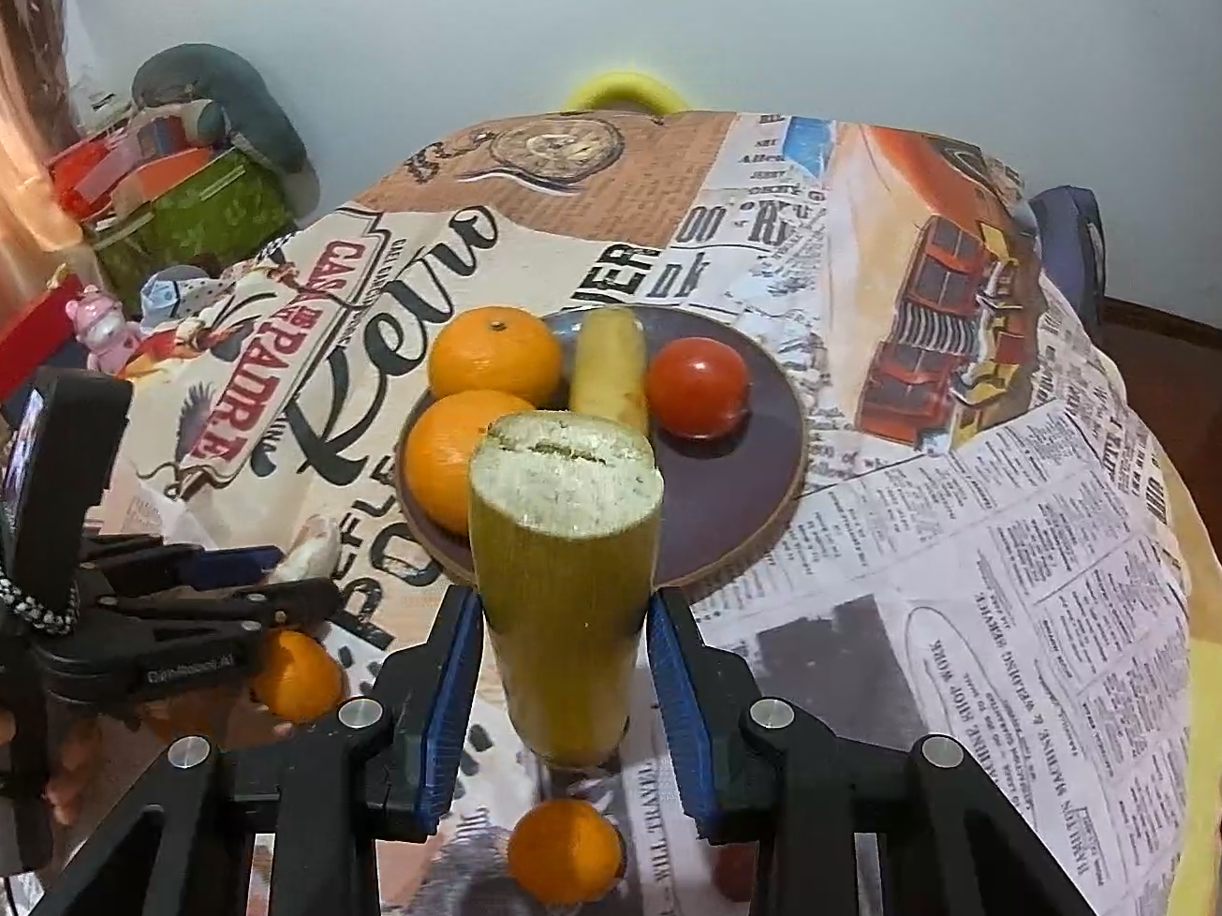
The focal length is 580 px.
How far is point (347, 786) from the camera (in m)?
0.063
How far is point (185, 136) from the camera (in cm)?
111.2
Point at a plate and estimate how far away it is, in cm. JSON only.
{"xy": [728, 492], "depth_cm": 24.0}
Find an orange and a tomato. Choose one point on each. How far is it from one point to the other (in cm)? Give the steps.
Orange: at (500, 348), depth: about 26.2 cm
Tomato: at (698, 382), depth: about 24.4 cm
Gap in the image plane: about 8.8 cm
Depth gap = 26.2 - 24.4 = 1.8 cm
Distance = sqrt(gap in the image plane^2 + depth gap^2) = sqrt(8.8^2 + 1.8^2) = 9.0 cm
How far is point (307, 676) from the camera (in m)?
0.194
